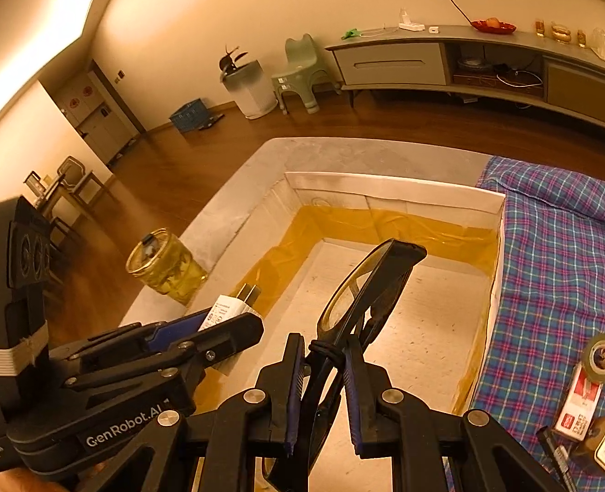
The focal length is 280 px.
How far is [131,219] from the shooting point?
2.099 meters

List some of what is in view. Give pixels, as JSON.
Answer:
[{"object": "black glasses", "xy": [367, 288]}, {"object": "plaid cloth", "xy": [597, 256]}, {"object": "tape roll", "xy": [602, 356]}]

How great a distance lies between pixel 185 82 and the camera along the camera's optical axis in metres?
2.692

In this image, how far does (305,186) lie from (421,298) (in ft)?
0.561

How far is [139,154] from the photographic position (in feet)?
11.973

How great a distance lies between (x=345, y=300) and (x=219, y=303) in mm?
82

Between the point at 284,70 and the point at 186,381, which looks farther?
the point at 284,70

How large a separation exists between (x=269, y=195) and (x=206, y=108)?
3.286 metres

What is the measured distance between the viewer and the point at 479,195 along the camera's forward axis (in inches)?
7.28

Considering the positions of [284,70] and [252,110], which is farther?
[252,110]

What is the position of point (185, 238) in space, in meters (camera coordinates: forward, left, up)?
(0.554, 0.244, 0.019)

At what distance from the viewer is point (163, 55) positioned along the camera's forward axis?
2.418 metres

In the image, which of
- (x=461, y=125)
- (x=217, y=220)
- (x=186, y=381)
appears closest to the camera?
(x=186, y=381)

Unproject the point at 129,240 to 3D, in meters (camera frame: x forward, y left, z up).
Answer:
(1.882, 1.332, 0.071)

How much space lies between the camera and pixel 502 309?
0.750 ft

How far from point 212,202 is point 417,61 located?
3.944 ft

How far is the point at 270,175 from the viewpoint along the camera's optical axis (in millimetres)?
558

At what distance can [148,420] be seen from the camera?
0.072 meters
